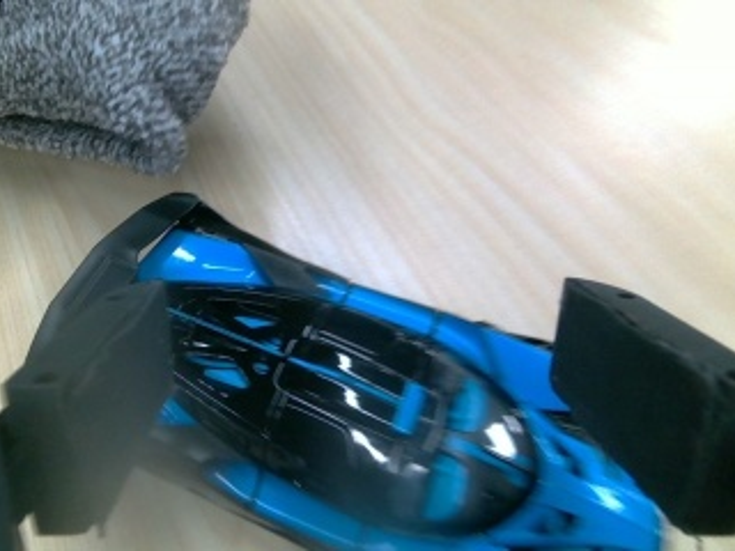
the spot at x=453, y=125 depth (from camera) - 8.0 inches
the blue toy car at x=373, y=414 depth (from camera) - 4.2 inches
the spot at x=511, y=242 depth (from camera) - 6.9 inches
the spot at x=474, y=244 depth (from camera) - 6.9 inches
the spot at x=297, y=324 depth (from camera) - 4.7 inches
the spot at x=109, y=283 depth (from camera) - 4.3 inches
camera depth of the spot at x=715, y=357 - 2.7 inches
